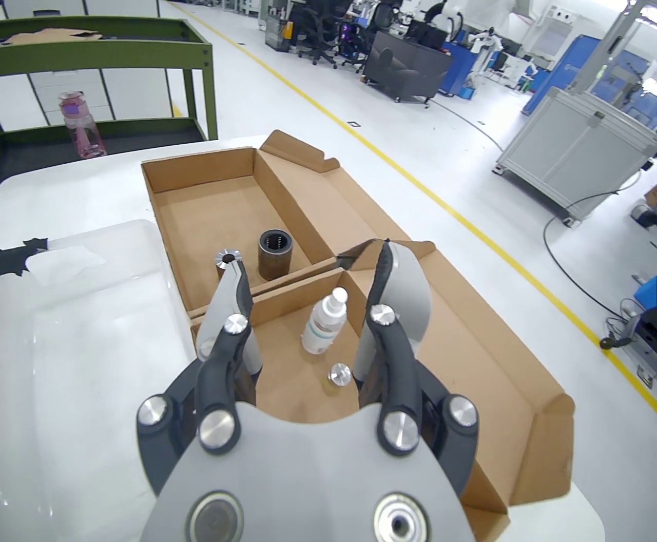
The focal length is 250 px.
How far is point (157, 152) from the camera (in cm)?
54.7
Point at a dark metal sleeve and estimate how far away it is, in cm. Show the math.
Pixel: (275, 250)
Opposite edges: (258, 254), (291, 254)
Apparent span = 291 - 258 = 33 px
Actual span ≈ 4.8 cm
Distance = focal length · actual span / apparent span = 250 · 4.8 / 33 = 36.4 cm
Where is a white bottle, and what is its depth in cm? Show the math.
Pixel: (321, 323)
Opposite edges: (311, 313), (342, 328)
Apparent span = √((342 - 311)² + (328 - 313)²) = 34 px
Actual span ≈ 4.0 cm
Distance = focal length · actual span / apparent span = 250 · 4.0 / 34 = 29.4 cm
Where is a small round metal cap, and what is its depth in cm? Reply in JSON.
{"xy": [340, 375], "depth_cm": 28.5}
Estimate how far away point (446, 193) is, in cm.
195.2
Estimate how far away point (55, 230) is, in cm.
38.4
